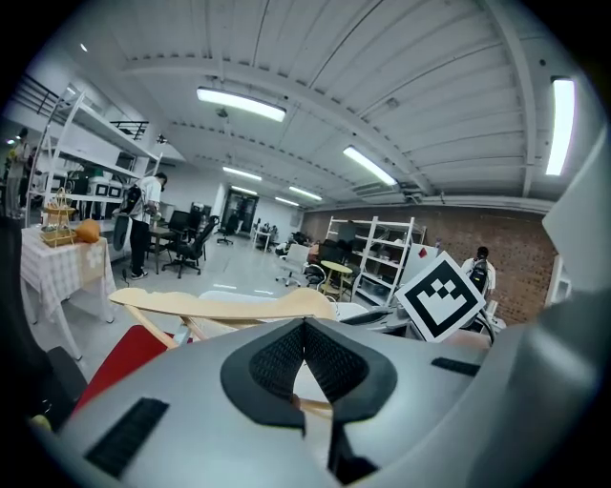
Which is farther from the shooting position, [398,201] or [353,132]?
[398,201]

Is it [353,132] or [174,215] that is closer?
[353,132]

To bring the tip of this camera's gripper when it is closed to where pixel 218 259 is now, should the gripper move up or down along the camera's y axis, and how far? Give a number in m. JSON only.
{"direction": "down", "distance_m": 0.272}

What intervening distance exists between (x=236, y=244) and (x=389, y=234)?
538.8 centimetres

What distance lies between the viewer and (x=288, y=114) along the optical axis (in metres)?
1.836

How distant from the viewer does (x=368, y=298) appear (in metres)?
3.238

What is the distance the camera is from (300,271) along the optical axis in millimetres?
2952

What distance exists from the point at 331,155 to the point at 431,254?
109.59 inches

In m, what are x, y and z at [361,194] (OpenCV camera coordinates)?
(1.564, -1.443, 3.739)

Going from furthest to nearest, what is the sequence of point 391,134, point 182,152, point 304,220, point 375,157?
point 304,220 > point 182,152 > point 375,157 > point 391,134

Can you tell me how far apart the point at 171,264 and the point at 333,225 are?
477.9 cm

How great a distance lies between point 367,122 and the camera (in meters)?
1.601

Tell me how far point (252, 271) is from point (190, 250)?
1.501m

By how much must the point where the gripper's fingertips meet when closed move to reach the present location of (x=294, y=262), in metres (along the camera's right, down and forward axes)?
(-0.247, 0.310, 3.118)

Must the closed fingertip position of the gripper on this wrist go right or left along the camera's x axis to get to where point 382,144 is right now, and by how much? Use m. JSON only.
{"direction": "right", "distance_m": 1.164}

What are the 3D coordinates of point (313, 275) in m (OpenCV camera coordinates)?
(0.236, 0.820, 3.955)

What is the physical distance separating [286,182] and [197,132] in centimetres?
322.3

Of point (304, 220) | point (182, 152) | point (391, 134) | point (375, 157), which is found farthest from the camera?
point (304, 220)

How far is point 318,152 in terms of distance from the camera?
2.842 metres

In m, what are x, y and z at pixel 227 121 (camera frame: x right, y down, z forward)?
(-1.506, -2.445, 2.079)

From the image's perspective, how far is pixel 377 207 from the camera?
3.945 meters

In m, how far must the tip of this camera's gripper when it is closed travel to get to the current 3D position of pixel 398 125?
2.523

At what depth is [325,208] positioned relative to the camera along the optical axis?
543.6 cm

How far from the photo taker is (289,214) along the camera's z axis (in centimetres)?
569.0

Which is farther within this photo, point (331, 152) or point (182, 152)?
point (182, 152)

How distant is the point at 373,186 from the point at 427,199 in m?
1.371

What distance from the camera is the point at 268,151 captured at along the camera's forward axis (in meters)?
3.032
